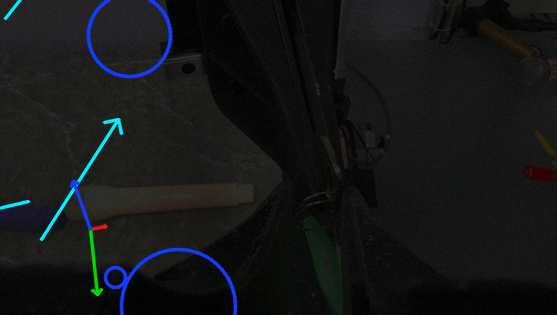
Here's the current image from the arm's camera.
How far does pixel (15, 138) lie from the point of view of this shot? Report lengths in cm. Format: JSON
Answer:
{"estimate_cm": 70.8}
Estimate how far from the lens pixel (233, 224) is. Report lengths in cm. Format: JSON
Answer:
{"estimate_cm": 58.9}
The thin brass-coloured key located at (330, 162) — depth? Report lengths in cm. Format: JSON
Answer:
{"estimate_cm": 14.7}
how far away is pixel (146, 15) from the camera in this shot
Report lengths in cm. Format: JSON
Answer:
{"estimate_cm": 81.4}
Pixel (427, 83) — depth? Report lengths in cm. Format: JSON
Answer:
{"estimate_cm": 72.7}
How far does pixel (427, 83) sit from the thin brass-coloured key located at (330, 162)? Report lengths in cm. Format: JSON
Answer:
{"estimate_cm": 64.1}
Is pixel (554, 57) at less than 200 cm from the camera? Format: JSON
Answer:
{"estimate": true}
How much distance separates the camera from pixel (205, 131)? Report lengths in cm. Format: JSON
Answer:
{"estimate_cm": 69.4}
